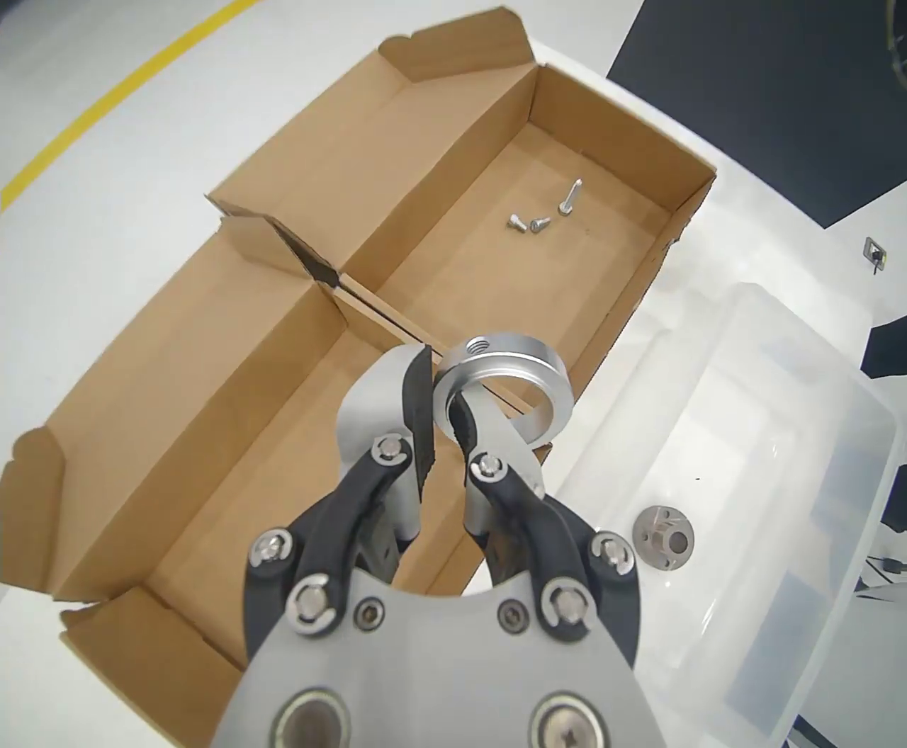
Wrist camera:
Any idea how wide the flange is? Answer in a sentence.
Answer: The width of the flange is 4.9 centimetres.
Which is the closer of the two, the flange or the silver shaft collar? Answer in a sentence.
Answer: The flange and the silver shaft collar differ in depth, and the closer of them is the silver shaft collar.
